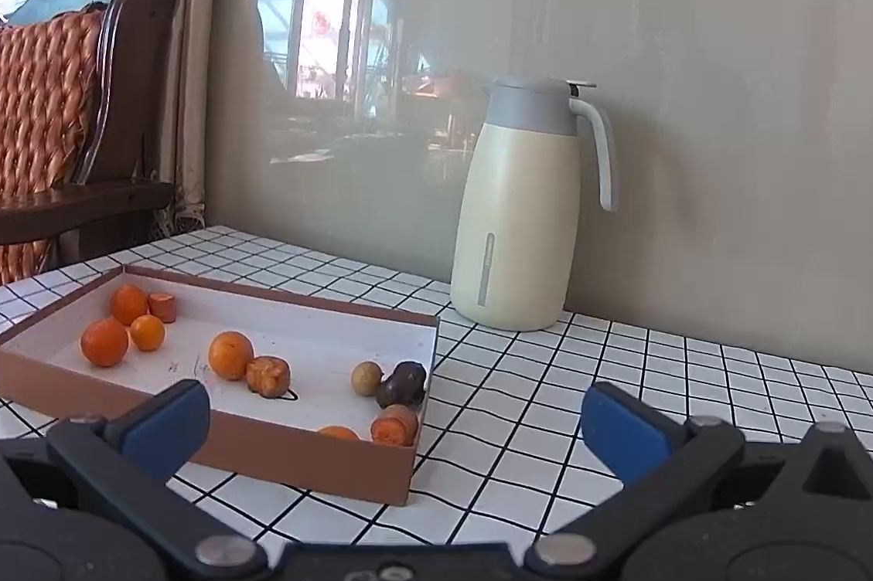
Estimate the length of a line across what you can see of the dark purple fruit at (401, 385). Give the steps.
True span ≈ 3.7 cm
Edges: (377, 384), (425, 386)
Span in the image = sqrt((425 - 377)^2 + (386 - 384)^2) = 48 px
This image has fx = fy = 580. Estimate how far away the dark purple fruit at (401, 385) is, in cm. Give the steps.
Distance from the camera = focal length * true span / span in the image = 580 * 3.7 / 48 = 44.7 cm
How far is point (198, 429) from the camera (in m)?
0.115
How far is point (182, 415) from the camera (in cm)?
10.9
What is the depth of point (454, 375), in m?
0.523
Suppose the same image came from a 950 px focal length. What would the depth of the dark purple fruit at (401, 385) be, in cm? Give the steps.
Distance from the camera = focal length * true span / span in the image = 950 * 3.7 / 48 = 73.2 cm
